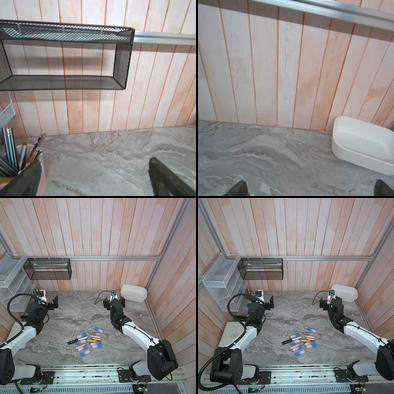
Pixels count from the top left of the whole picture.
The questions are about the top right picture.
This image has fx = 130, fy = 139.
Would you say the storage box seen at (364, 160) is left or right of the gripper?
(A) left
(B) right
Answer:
B
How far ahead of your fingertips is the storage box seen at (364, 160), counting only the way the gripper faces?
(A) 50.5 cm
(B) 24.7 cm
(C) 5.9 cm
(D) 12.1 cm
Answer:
B
